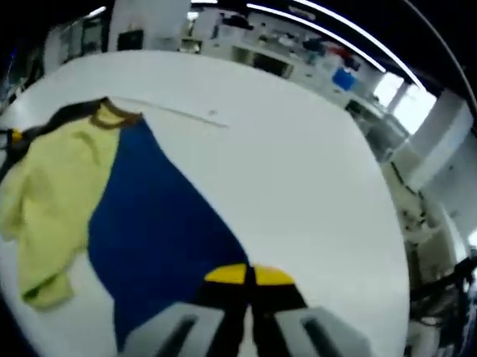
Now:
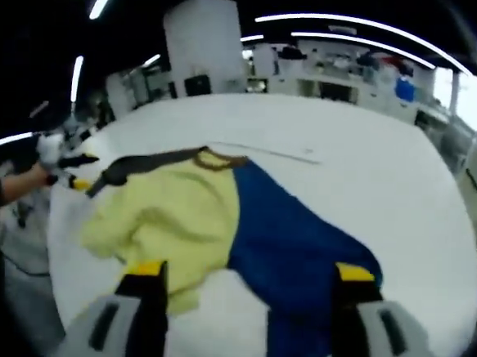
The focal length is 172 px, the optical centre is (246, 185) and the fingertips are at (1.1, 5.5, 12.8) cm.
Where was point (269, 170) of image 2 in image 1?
[157, 130]
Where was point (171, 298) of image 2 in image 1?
[41, 289]
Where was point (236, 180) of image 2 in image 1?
[119, 140]
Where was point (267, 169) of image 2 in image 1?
[154, 129]
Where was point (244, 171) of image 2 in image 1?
[132, 130]
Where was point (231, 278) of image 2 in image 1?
[87, 263]
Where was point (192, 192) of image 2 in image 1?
[75, 155]
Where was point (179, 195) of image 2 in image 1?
[63, 159]
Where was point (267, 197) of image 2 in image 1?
[144, 161]
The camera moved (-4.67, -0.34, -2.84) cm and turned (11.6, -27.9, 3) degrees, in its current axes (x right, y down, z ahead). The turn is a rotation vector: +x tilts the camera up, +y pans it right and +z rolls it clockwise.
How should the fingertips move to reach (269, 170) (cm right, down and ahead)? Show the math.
Match in image 1: (157, 130)
Lens distortion: too large to triangulate
Depth by eye ≈ 32.1 cm
Right of the camera = (x - centre x) * depth / focal length = (269 - 246) * 32.1 / 172 = 4.3 cm
Down from the camera = (y - centre y) * depth / focal length = (170 - 185) * 32.1 / 172 = -2.8 cm
Offset = (right, down, depth) - fingertips = (4.3, -2.8, 32.1) - (1.1, 5.5, 12.8) = (3.2, -8.3, 19.3) cm
Would closing now pinch that exact spot? no
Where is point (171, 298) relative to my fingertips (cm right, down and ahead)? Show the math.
Match in image 1: (41, 289)
Lens distortion: too large to triangulate
Depth by eye ≈ 15.2 cm
Right of the camera ≈ -8.5 cm
Down from the camera ≈ 13.0 cm
Offset = (right, down, depth) - fingertips = (-8.5, 13.0, 15.2) - (1.1, 5.5, 12.8) = (-9.6, 7.5, 2.4) cm
Would closing now pinch that exact spot? no
